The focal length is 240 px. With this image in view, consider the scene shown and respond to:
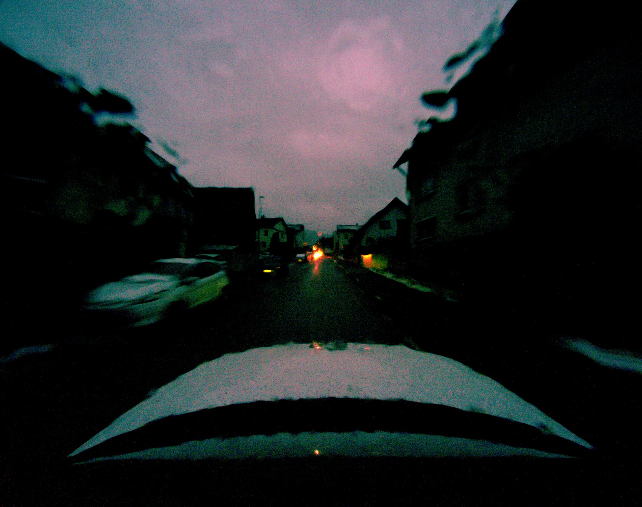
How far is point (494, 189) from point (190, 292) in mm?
9925

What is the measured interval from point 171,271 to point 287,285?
6.49 meters

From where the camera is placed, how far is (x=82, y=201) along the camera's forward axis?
12.0m

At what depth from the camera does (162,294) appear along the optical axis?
4910mm

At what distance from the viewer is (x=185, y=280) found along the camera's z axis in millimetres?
5632

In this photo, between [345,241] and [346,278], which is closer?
[346,278]

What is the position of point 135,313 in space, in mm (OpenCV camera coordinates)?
(-3590, 1139, 4529)

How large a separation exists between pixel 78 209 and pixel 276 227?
3895 cm

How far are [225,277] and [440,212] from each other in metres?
10.2

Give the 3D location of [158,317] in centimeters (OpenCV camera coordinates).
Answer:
(-331, 128, 475)

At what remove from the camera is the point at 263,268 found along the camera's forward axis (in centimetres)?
1584

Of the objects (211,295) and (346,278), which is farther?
(346,278)

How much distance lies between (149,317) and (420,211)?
44.8ft

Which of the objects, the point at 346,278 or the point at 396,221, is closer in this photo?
the point at 346,278

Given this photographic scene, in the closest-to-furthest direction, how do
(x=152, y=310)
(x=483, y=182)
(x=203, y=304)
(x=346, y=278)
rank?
1. (x=152, y=310)
2. (x=203, y=304)
3. (x=483, y=182)
4. (x=346, y=278)

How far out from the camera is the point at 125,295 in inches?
180

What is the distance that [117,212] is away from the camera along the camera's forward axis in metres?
14.1

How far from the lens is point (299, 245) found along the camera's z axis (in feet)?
255

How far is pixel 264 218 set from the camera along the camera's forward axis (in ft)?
175

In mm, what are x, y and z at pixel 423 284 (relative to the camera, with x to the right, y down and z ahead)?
(3929, 1272, 9613)

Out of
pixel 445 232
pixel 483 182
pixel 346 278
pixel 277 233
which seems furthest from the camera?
pixel 277 233

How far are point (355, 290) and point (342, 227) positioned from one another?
60.1 m

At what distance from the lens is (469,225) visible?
967 centimetres
